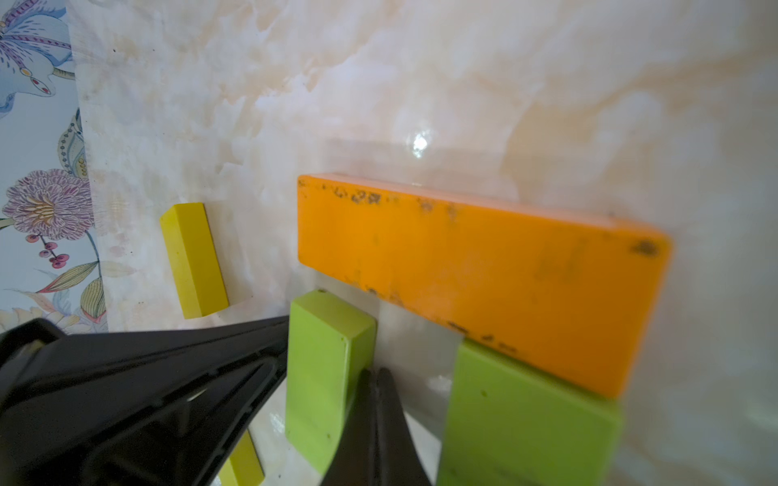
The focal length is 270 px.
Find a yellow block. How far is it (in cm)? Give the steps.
Position in the image: (184, 221)
Endpoints: (179, 204), (207, 314)
Span in pixels = √((207 − 179)² + (314 − 204)²) = 114 px
True span ≈ 5.9 cm
Depth = focal length × true span / span in pixels = 270 × 5.9 / 114 = 14.0 cm
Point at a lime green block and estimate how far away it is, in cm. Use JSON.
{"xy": [531, 431], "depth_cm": 5.6}
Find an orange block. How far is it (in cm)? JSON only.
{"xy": [544, 282], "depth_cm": 5.2}
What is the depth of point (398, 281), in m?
0.071
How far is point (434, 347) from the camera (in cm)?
8.4
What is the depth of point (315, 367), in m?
0.089
